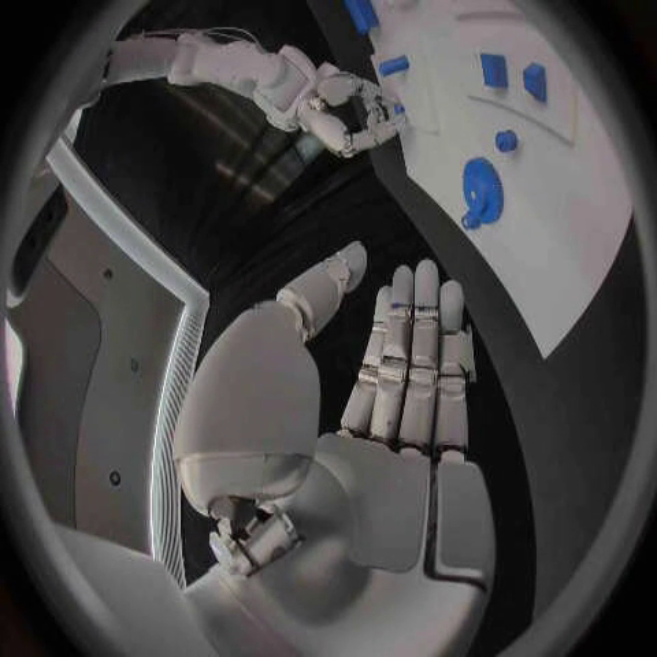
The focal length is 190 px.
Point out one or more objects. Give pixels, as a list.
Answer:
- board [575,233]

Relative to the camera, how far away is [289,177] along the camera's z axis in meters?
1.15

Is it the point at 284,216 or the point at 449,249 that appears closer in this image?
the point at 449,249

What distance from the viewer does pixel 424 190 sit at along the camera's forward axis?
30.3 cm

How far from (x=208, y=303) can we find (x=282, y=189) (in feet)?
4.41

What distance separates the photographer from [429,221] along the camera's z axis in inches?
13.99

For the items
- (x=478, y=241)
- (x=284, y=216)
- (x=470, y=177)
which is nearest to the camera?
(x=470, y=177)

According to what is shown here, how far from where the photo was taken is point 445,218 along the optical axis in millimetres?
272

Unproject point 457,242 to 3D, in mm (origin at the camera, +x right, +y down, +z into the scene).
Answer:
(218, -119, 262)

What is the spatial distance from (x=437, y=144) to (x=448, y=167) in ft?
0.10

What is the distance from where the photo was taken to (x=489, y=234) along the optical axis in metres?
0.16

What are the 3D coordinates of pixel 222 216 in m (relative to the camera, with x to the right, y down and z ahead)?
(-0.911, -0.762, 1.316)

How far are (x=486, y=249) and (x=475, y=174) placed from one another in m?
0.09

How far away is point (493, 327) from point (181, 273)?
2.41 meters

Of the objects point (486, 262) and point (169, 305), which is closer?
point (486, 262)

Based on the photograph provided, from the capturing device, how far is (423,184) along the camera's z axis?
295mm

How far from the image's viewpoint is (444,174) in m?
0.21

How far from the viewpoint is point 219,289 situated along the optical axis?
5.965 feet
